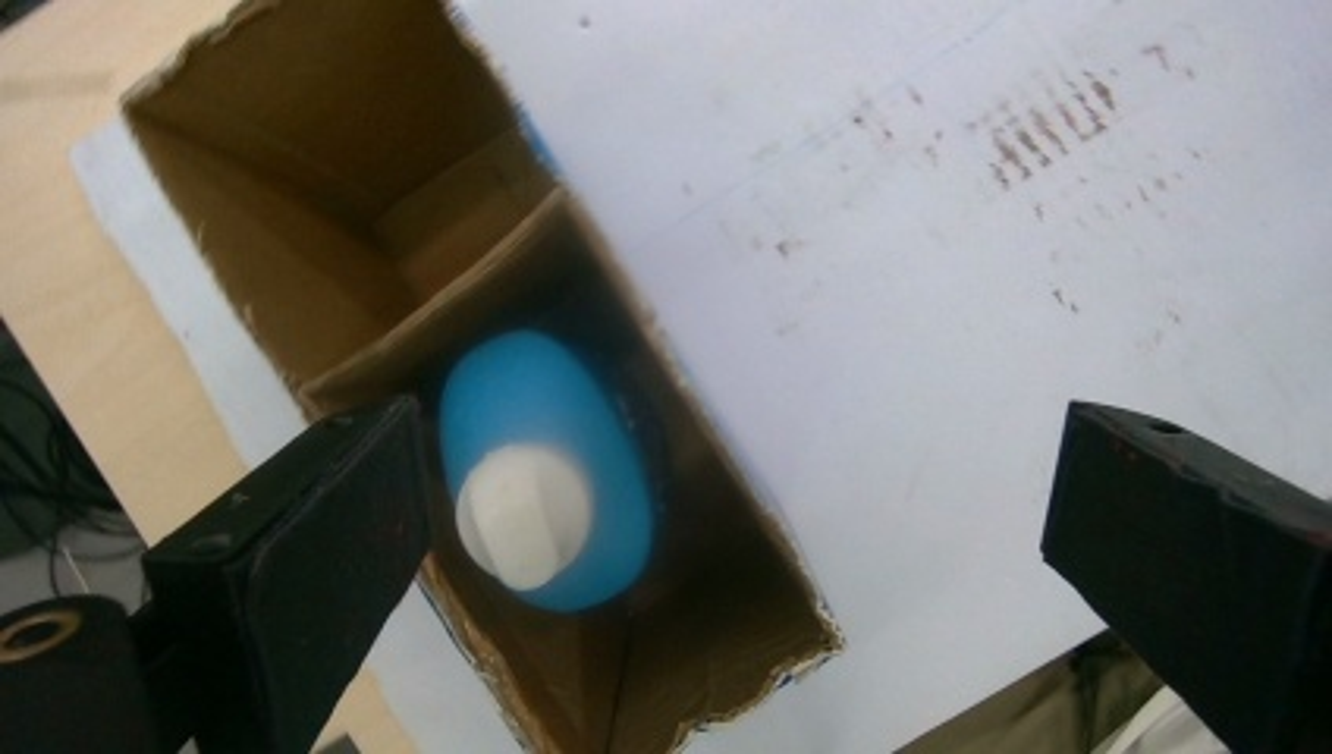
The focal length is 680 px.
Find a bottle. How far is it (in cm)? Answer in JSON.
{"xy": [541, 469], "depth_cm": 15.7}
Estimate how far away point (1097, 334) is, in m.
0.350
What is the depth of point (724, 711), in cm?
18.6
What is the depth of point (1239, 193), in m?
0.348
